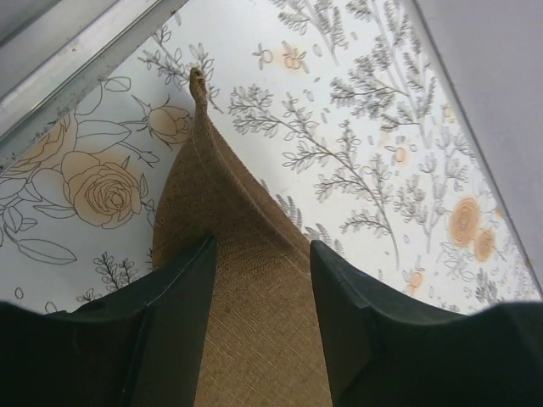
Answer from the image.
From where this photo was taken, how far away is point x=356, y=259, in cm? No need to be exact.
21 centimetres
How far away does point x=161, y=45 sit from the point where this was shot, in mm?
136 millimetres
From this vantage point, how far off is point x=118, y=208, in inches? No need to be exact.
5 inches
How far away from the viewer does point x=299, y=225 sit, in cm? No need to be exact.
18 centimetres
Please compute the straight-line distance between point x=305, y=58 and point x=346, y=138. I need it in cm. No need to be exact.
5 centimetres
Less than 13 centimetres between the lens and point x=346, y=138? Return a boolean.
False
